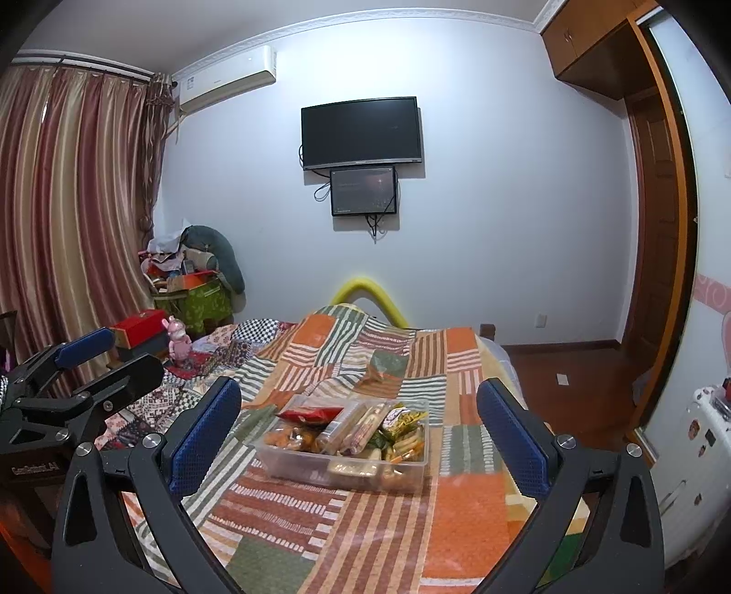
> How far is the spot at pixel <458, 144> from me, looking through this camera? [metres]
approximately 1.452 metres
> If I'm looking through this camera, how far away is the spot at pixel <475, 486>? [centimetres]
approximately 32.0 centimetres
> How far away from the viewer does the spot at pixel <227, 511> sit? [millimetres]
approximately 310 millimetres
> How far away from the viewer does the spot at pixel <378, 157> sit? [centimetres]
approximately 150.6 centimetres
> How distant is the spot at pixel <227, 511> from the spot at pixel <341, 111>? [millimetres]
approximately 1879 millimetres
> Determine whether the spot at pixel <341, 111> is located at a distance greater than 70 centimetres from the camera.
yes
